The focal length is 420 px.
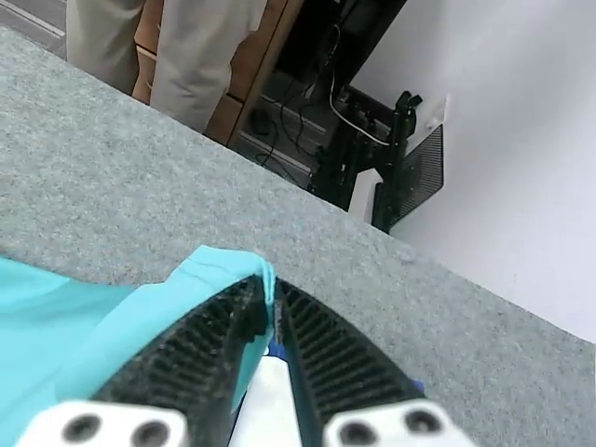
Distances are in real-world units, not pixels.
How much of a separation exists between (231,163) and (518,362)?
1.282ft

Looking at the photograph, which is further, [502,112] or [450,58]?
[450,58]

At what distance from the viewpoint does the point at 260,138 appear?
51.27 inches

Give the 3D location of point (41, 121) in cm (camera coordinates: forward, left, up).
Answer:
(42.1, 25.0, 9.5)

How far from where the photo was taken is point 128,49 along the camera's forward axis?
0.809m

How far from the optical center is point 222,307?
0.114m

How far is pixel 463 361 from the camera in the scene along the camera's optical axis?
45.3 cm

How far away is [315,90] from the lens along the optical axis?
4.563 feet

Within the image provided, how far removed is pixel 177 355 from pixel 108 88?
1.461ft

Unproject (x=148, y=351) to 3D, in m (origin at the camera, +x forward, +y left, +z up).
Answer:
(0.095, 0.032, -0.030)

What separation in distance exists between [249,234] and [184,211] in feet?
0.227

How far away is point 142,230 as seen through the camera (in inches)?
15.99

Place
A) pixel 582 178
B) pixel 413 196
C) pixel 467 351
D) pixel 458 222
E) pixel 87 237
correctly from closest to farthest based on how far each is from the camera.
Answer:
pixel 87 237
pixel 467 351
pixel 582 178
pixel 458 222
pixel 413 196

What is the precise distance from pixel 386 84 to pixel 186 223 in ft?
3.474

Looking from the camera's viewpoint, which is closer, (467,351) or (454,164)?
(467,351)

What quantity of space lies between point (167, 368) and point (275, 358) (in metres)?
0.279

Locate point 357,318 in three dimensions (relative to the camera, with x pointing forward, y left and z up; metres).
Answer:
(0.437, -0.066, -0.104)

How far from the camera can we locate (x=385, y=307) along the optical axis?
0.453 m

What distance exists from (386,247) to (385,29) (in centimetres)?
89.2

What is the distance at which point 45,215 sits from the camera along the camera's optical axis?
382mm

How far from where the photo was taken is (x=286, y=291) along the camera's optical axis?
0.126 meters

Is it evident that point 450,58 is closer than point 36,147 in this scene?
No

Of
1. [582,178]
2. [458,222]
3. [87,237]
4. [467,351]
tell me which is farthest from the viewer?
[458,222]
